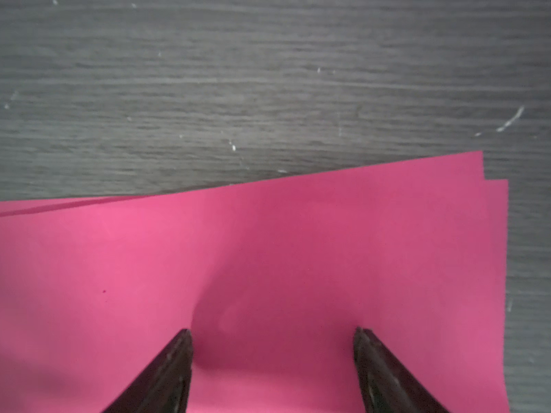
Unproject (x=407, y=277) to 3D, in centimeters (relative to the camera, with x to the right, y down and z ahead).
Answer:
(5.2, 2.6, 9.1)

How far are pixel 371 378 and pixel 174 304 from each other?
7.9 centimetres

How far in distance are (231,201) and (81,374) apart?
0.319 feet

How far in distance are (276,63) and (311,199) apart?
51mm

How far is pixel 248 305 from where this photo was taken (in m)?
0.094

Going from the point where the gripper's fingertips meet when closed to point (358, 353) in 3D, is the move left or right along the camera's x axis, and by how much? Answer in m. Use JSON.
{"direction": "right", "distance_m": 0.031}

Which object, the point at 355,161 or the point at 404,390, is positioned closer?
the point at 404,390

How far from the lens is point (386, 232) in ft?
0.294

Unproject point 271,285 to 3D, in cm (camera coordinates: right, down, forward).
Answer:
(-0.2, 3.0, 9.3)

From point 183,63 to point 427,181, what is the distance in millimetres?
105

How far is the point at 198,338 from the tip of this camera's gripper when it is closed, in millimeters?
35

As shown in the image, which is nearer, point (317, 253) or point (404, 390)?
point (404, 390)

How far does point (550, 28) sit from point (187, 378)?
7.09 inches

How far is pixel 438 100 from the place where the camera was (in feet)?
0.285

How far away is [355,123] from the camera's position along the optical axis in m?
0.090

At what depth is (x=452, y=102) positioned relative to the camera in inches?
3.40

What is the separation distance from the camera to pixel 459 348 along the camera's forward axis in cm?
9.1

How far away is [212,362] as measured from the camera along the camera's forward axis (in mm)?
96

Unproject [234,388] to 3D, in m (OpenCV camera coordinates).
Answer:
(-0.017, 0.071, 0.096)

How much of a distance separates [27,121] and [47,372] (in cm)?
10.3

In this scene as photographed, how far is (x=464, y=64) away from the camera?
0.280 feet

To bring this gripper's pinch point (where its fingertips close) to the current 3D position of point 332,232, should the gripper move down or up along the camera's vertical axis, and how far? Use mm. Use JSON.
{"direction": "up", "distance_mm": 42}

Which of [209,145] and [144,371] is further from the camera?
[209,145]

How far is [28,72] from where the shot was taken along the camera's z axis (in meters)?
0.098

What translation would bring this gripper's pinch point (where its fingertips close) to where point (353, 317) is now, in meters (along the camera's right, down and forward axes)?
(0.028, -0.010, -0.003)
